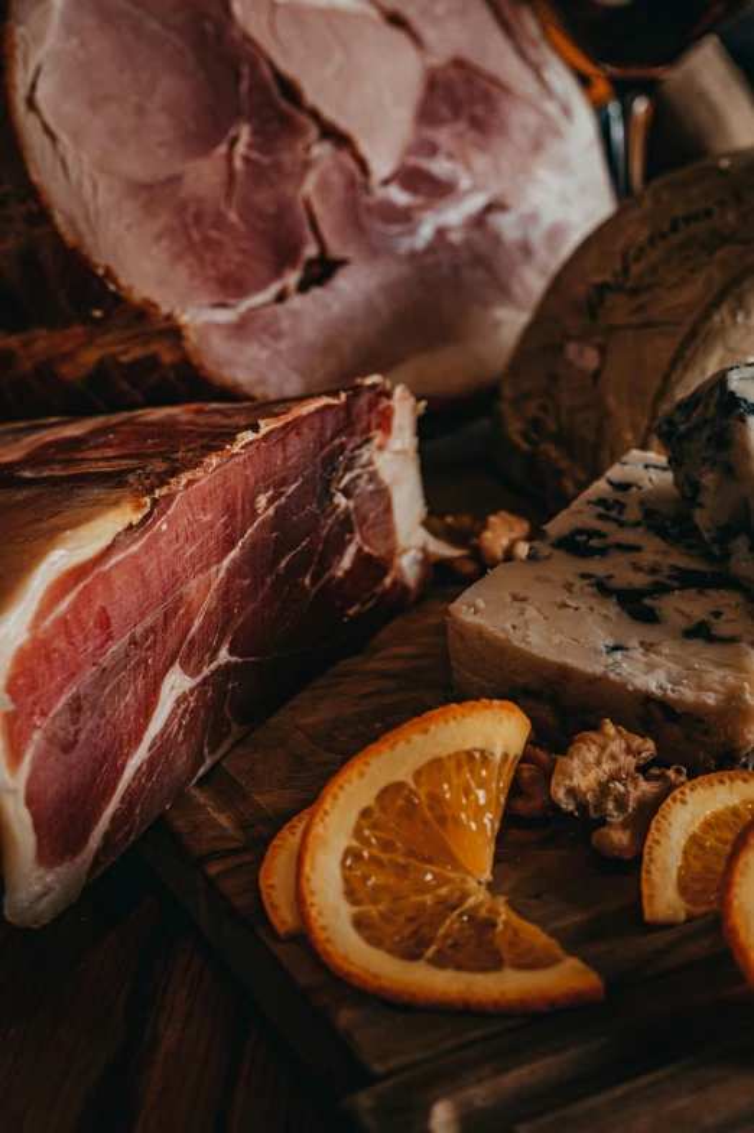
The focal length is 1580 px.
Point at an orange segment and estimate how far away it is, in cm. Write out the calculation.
Location: (429, 872)
Opposite edges: (395, 733), (464, 1005)
Size in pixels = sqrt((464 - 395)^2 + (1005 - 733)^2) = 281 px
Physical size ≈ 6.3 cm
Depth = focal length * physical size / size in pixels = 1580 * 6.3 / 281 = 35.4 cm
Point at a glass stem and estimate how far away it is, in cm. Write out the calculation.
Location: (629, 140)
Opposite edges: (623, 200), (630, 87)
Size in pixels = sqrt((630 - 623)^2 + (200 - 87)^2) = 113 px
Physical size ≈ 4.9 cm
Depth = focal length * physical size / size in pixels = 1580 * 4.9 / 113 = 68.5 cm
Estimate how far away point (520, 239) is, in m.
0.624
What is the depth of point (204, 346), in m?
0.537
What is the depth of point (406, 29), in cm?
60.2
